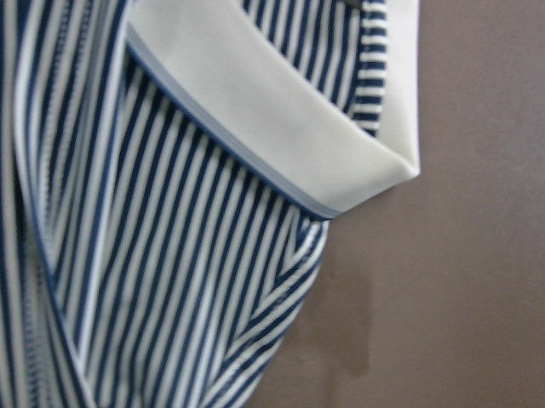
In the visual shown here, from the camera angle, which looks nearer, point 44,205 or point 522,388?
point 44,205

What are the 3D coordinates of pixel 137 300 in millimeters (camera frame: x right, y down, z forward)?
(-54, 39, 156)

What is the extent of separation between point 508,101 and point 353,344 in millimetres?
135

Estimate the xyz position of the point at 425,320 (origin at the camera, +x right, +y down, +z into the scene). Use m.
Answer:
(0.070, 0.054, 0.181)

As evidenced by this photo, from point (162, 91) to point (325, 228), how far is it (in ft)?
0.285

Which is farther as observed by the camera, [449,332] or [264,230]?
[449,332]

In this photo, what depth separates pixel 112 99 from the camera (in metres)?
0.147

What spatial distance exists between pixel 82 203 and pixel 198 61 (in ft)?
0.233

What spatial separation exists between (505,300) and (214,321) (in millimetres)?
140

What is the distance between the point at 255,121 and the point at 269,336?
8.9 cm

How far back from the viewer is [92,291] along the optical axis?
15.1 centimetres

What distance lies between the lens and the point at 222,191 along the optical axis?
16.1cm

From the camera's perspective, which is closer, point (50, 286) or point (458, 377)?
point (50, 286)

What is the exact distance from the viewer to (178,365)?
15.6 cm

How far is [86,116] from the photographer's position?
14.7cm

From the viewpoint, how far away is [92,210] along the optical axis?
0.149 metres

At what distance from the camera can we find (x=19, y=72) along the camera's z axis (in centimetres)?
14.1

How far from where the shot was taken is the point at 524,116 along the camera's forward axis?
0.189 meters

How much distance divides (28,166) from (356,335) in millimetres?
149

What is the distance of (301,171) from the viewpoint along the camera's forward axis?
0.534 feet

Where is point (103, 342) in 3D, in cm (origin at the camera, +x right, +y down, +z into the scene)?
(-6.7, 5.6, 15.6)
